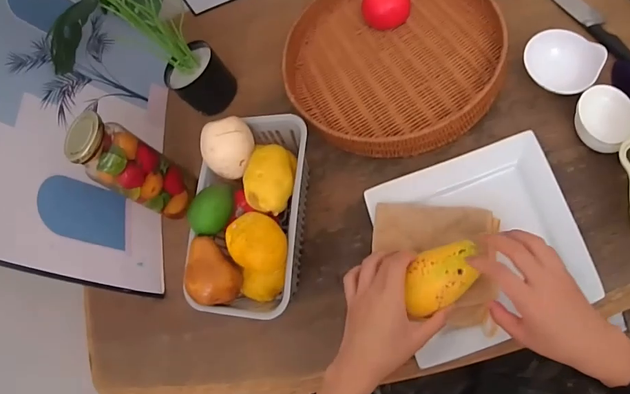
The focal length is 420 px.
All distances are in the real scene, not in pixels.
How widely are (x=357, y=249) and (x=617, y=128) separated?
376 millimetres

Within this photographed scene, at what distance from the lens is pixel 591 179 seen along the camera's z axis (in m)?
0.462

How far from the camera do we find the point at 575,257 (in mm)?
430

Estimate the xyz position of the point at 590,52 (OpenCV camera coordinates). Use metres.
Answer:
(0.379, -0.199, 0.472)

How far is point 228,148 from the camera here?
53.3 cm

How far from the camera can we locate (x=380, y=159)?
57.8cm

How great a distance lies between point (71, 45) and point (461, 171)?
646 millimetres

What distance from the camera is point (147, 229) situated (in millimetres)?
657

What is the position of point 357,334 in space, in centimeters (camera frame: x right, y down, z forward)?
(3.8, 13.9, 40.9)

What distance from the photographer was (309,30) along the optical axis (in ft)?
2.239

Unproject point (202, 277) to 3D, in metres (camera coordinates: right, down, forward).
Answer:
(-0.137, 0.097, 0.491)

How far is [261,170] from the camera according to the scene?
1.687 ft

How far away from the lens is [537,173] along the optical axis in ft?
1.546

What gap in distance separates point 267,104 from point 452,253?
412 mm

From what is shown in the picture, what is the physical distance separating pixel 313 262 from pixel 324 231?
4.5cm

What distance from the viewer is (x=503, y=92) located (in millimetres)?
541

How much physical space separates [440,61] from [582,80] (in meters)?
0.214
